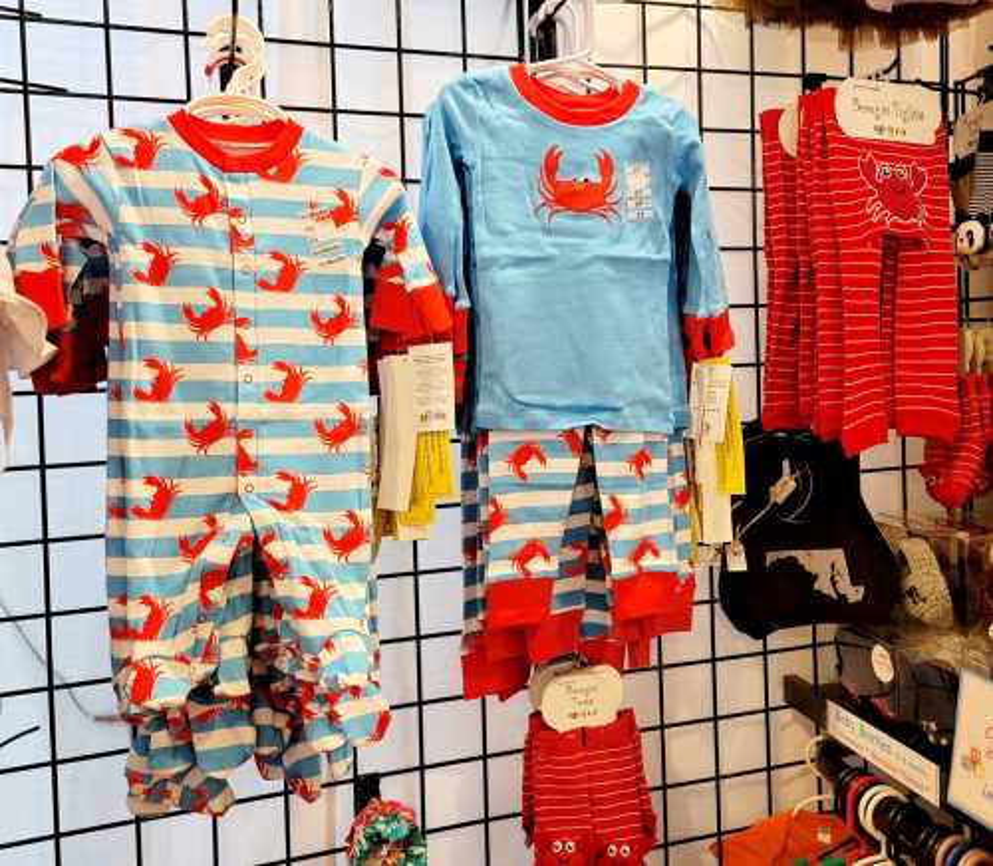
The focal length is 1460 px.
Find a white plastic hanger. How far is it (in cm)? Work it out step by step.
Position in the image: (243, 76)
Edges: (231, 16), (241, 122)
Apparent size = sqrt((241 - 231)^2 + (122 - 16)^2) = 106 px
Actual size ≈ 8.5 cm
Depth = focal length * actual size / apparent size = 1460 * 8.5 / 106 = 117.1 cm
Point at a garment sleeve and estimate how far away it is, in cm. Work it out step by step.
Position in the image: (700, 253)
Edges: (684, 112), (711, 356)
Apparent size = sqrt((711 - 684)^2 + (356 - 112)^2) = 245 px
Actual size ≈ 21.6 cm
Depth = focal length * actual size / apparent size = 1460 * 21.6 / 245 = 128.7 cm
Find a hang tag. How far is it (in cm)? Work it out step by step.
Position in the image: (888, 112)
Edges: (837, 102), (940, 120)
Apparent size = sqrt((940 - 837)^2 + (120 - 102)^2) = 105 px
Actual size ≈ 10.1 cm
Depth = focal length * actual size / apparent size = 1460 * 10.1 / 105 = 140.4 cm
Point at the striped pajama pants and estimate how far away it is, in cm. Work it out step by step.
Position in the image: (570, 549)
Edges: (477, 696), (642, 433)
Apparent size = sqrt((642 - 477)^2 + (696 - 433)^2) = 310 px
Actual size ≈ 26.9 cm
Depth = focal length * actual size / apparent size = 1460 * 26.9 / 310 = 126.7 cm
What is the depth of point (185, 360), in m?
1.133
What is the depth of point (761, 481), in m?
1.493
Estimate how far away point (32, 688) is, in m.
1.325
